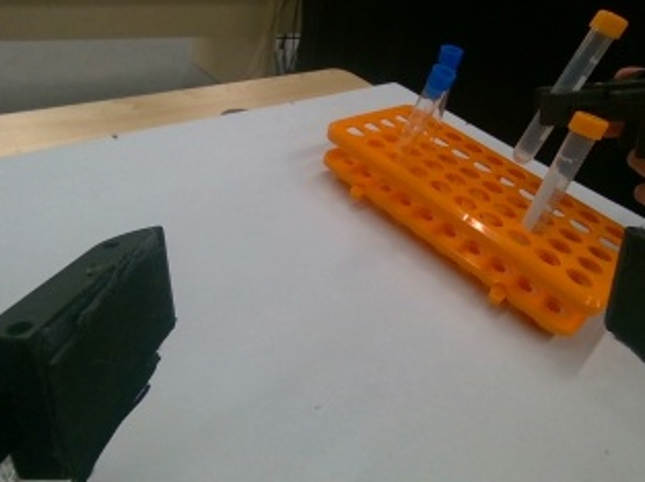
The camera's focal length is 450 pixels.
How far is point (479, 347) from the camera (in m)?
0.287
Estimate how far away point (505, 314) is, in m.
0.316
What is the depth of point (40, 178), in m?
0.314
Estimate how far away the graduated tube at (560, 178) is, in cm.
29.1
